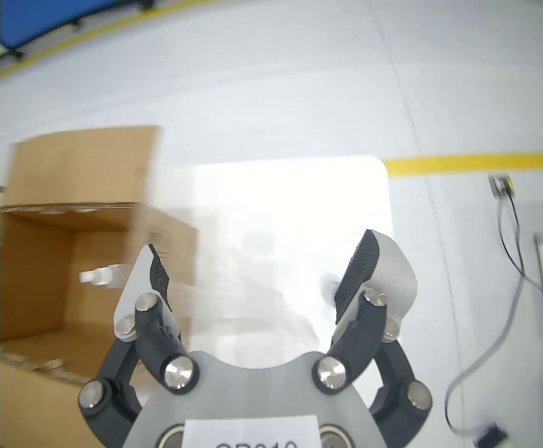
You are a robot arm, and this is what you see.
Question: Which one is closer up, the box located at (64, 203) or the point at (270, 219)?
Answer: the box located at (64, 203)

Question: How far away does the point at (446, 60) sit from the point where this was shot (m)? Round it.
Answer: 1.10 metres

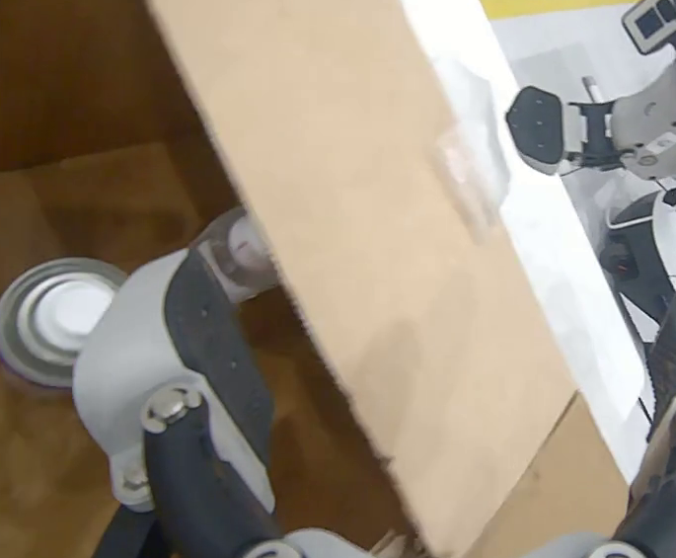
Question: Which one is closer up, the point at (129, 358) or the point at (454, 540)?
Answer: the point at (129, 358)

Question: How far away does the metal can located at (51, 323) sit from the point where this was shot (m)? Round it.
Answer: 0.16 metres

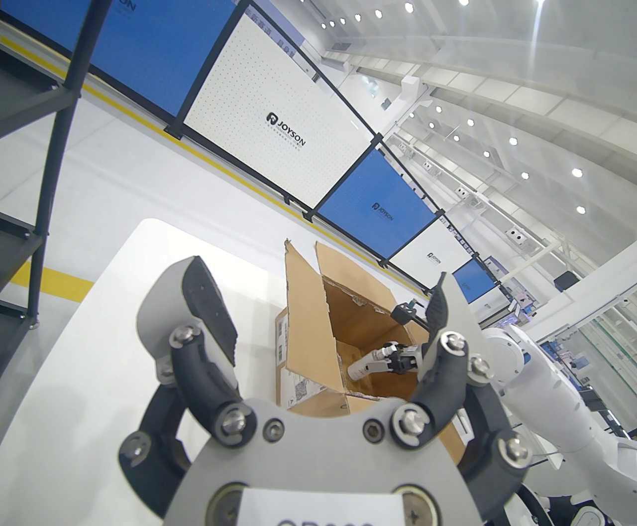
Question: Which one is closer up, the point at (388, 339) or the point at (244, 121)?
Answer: the point at (388, 339)

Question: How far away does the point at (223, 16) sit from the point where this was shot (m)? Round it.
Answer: 1.54 metres

